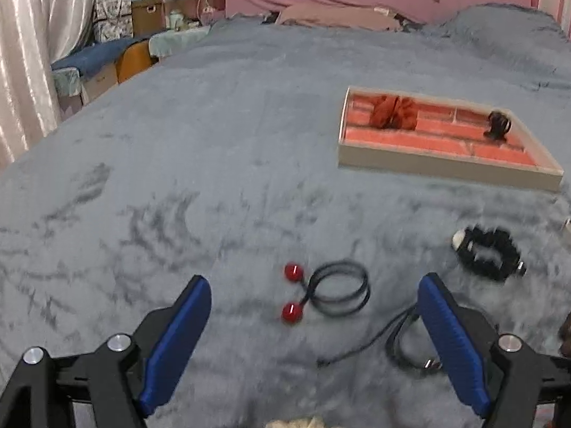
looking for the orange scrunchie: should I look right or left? right
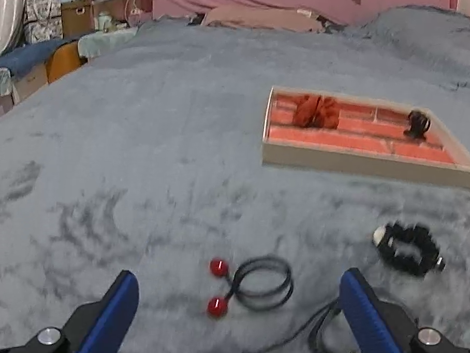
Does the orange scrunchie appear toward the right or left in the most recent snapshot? right
